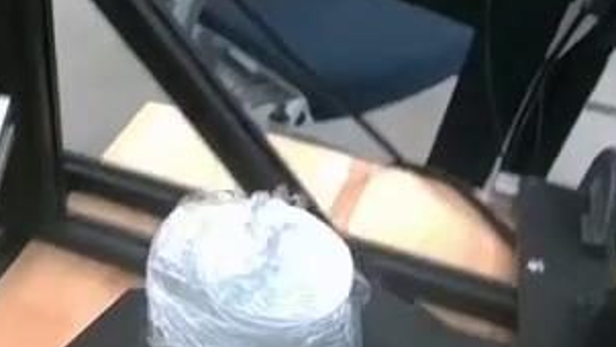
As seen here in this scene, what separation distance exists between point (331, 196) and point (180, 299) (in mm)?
408

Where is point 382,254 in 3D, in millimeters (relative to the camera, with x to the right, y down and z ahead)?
(44, 50, 424)

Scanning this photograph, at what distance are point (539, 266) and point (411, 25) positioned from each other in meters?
1.03

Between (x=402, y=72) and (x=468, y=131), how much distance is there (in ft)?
1.69

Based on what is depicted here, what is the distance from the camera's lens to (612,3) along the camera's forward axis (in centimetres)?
50.3

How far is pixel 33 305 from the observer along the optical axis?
366mm

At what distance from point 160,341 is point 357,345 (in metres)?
0.03

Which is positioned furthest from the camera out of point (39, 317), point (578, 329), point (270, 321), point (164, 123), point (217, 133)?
point (164, 123)

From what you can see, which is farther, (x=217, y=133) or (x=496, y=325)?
(x=496, y=325)

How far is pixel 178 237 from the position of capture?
0.09 meters

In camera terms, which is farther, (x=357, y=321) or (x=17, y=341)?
(x=17, y=341)

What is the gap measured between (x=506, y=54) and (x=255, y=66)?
2.323ft

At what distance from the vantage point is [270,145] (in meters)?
0.34

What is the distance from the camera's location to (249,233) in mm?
92

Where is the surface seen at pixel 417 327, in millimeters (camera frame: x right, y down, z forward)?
(14, 21, 91)

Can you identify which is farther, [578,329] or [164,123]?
[164,123]

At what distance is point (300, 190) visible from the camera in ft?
1.15

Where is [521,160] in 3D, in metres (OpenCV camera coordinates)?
(0.237, -0.014, 0.815)

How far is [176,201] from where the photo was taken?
1.405 feet

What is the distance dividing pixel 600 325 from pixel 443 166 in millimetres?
474

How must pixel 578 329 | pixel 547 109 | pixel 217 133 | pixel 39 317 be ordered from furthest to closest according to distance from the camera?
1. pixel 547 109
2. pixel 578 329
3. pixel 39 317
4. pixel 217 133

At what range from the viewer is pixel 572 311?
409 mm

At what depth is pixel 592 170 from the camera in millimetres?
517
